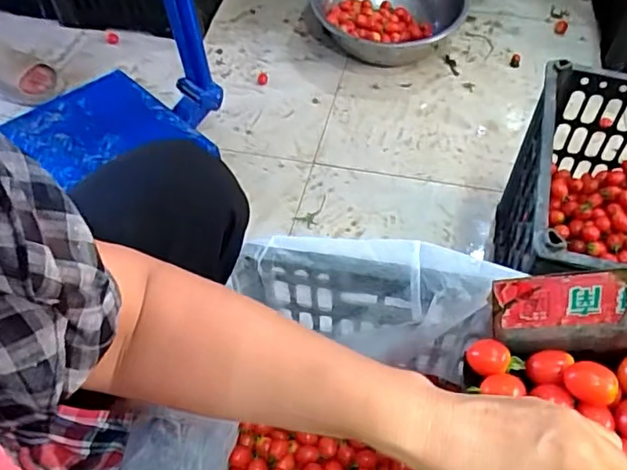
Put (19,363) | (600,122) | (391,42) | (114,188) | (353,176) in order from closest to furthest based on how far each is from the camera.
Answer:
(19,363)
(114,188)
(600,122)
(353,176)
(391,42)

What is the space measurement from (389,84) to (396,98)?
0.055 metres

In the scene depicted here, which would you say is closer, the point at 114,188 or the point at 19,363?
the point at 19,363

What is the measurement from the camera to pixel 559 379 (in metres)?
0.332

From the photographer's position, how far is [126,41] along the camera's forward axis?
1.197m

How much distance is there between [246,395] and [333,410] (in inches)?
1.97

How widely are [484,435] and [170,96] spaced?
98.7cm

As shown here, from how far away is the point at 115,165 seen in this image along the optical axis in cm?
44.6

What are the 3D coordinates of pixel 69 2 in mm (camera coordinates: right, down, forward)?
(-476, -457, 1191)

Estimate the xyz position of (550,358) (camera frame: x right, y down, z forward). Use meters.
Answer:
(0.158, 0.083, 0.345)

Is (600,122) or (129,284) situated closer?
(129,284)

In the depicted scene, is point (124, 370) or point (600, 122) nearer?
point (124, 370)

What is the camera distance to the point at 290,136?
1.027 meters

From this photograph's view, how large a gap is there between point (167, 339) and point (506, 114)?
911 millimetres

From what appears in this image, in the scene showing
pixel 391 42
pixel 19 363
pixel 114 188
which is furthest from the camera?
pixel 391 42

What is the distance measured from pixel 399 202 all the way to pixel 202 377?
0.682 m

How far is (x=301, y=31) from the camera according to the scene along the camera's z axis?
119.5 cm

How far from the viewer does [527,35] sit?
47.96 inches

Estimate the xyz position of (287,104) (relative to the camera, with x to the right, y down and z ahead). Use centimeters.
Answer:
(-4.3, -24.8, 109.4)

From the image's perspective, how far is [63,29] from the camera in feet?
3.956

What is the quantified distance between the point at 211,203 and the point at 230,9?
0.928 meters

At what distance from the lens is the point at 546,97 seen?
2.268 ft

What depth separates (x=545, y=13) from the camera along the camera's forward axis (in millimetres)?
1238
